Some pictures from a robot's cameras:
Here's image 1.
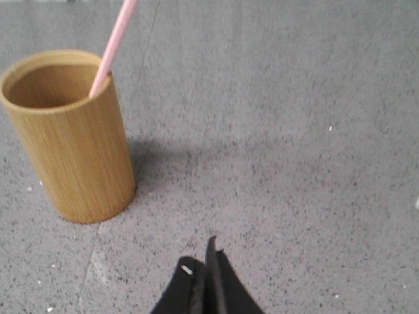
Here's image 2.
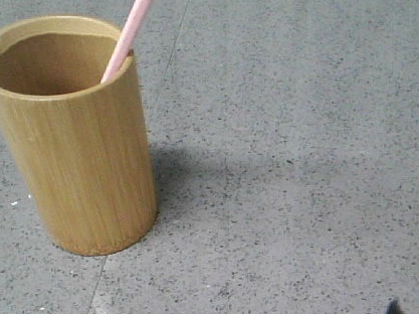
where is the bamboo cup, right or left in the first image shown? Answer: left
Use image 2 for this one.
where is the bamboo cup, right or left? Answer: left
